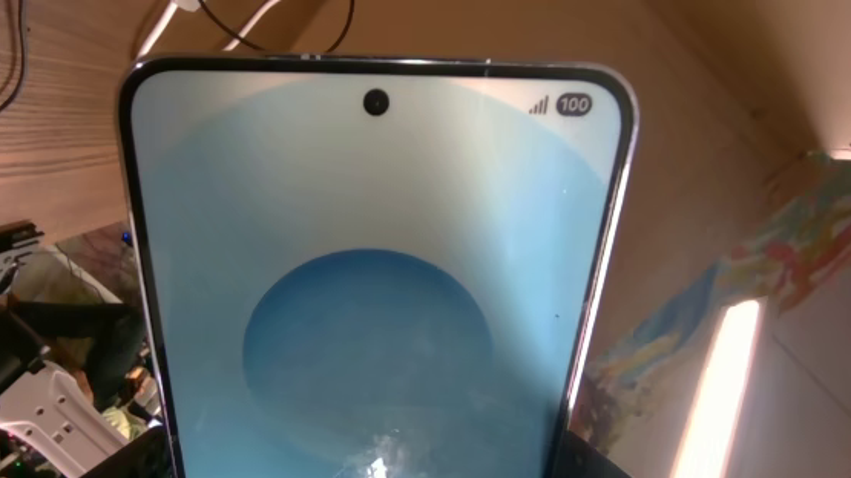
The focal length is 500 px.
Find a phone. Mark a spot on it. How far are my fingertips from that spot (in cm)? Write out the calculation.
Where the fingertips would meet: pixel (359, 453), depth ≈ 9.5 cm
Phone: pixel (374, 198), depth ≈ 7.2 cm
Forward = object depth − fingertip depth = 7.2 − 9.5 = -2.3 cm
Right of the fingertips ≈ 0.2 cm
Down from the fingertips ≈ -4.5 cm
Total distance = √(forward² + right² + down²) = √((-2.3)² + 0.2² + (-4.5)²) = 5.1 cm
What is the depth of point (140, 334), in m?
1.881
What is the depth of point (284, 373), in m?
0.083
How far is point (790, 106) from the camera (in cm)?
72.7
